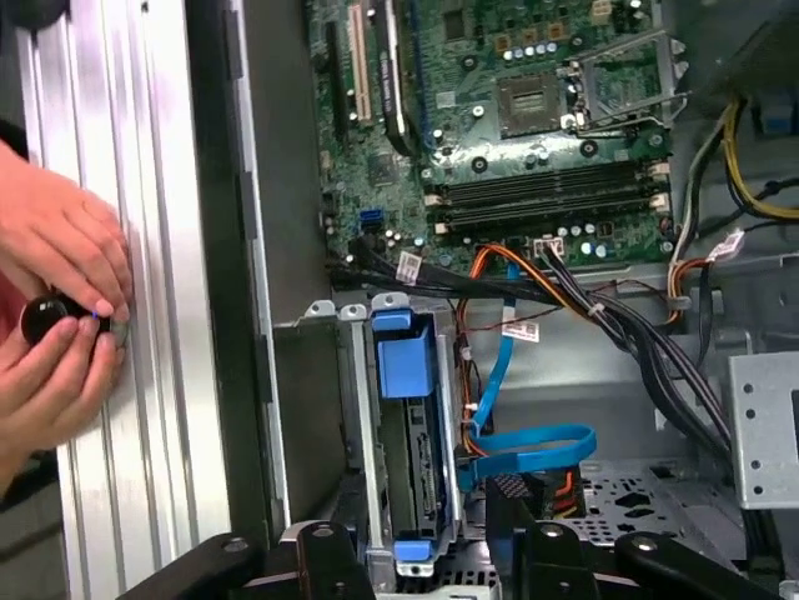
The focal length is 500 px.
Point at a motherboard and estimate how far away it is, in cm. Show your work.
Position in the image: (508, 121)
Edge pixels: (318, 136), (668, 136)
Size in pixels = 668 − 318 = 350 px
Physical size ≈ 24.9 cm
Distance = focal length × physical size / size in pixels = 500 × 24.9 / 350 = 35.6 cm
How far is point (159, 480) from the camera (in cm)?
43.6
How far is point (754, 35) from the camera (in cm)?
23.1
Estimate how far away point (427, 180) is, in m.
0.36
